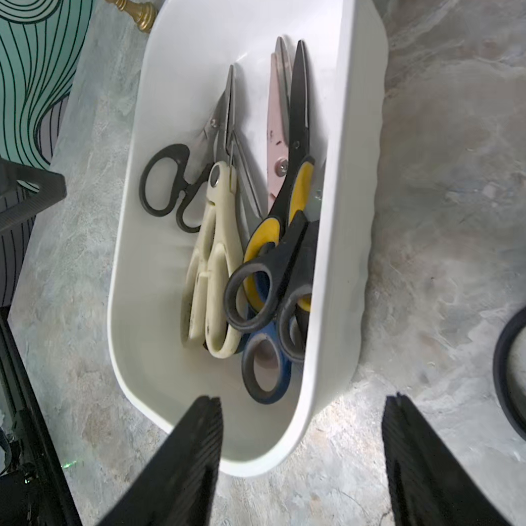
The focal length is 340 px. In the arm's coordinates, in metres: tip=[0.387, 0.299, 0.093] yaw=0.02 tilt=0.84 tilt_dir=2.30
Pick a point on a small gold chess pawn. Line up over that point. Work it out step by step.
Small gold chess pawn: pixel (143, 12)
Going straight down, the gripper lands at: (406, 352)
Offset right in the image ≈ -0.261 m
Offset up in the image ≈ 0.283 m
Image right, in the arm's axes = (cos(yaw), sin(yaw)) = (cos(0.02), sin(0.02)) = (1.000, 0.020)
Image up, in the arm's axes = (-sin(yaw), cos(yaw)) = (-0.020, 1.000)
Move = offset right × image right + offset up × image up = -0.261 × (1.000, 0.020) + 0.283 × (-0.020, 1.000) = (-0.267, 0.278) m
Target = tip + move = (0.387, 0.299) + (-0.267, 0.278) = (0.120, 0.577) m
Length of the move = √((-0.267)² + 0.278²) = 0.385 m
Lined up before moving (within 0.02 m)? 0.385 ≥ 0.02, so no
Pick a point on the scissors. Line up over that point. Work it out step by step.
Scissors: pixel (217, 250)
Going straight down, the gripper lands at: (406, 352)
Offset right in the image ≈ -0.112 m
Offset up in the image ≈ 0.048 m
Image right, in the arm's axes = (cos(yaw), sin(yaw)) = (cos(0.02), sin(0.02)) = (1.000, 0.020)
Image up, in the arm's axes = (-sin(yaw), cos(yaw)) = (-0.020, 1.000)
Move = offset right × image right + offset up × image up = -0.112 × (1.000, 0.020) + 0.048 × (-0.020, 1.000) = (-0.113, 0.046) m
Target = tip + move = (0.387, 0.299) + (-0.113, 0.046) = (0.274, 0.345) m
Length of the move = √((-0.113)² + 0.046²) = 0.122 m
Lined up before moving (within 0.02 m)? 0.122 ≥ 0.02, so no
